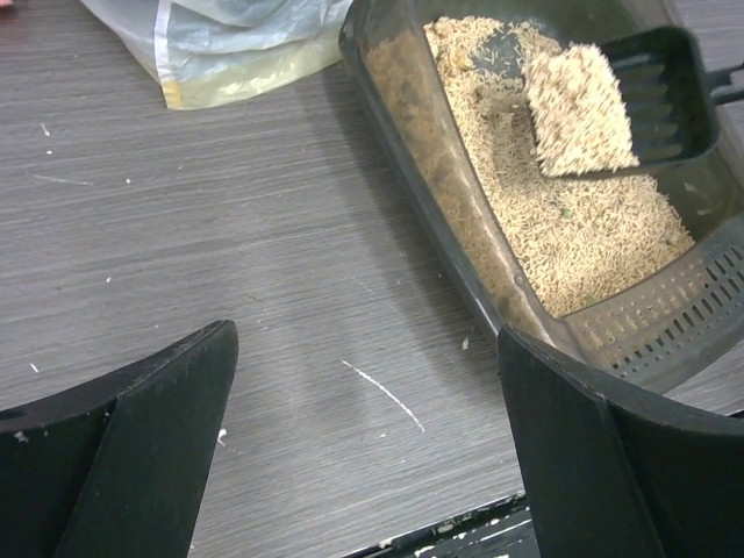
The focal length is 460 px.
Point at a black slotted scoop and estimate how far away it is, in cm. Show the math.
Position in the image: (670, 95)
Edges: (645, 172), (683, 28)
Size in the image = sqrt((683 - 645)^2 + (172 - 28)^2) = 149 px
Physical size: about 9.5 cm
Depth = focal length * physical size / size in the image = 460 * 9.5 / 149 = 29.3 cm
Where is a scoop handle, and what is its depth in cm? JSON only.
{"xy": [722, 84], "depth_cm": 29.3}
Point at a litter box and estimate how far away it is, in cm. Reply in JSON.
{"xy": [655, 334], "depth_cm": 29.7}
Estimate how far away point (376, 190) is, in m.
0.360
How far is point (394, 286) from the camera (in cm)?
34.6
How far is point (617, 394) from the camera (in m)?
0.088
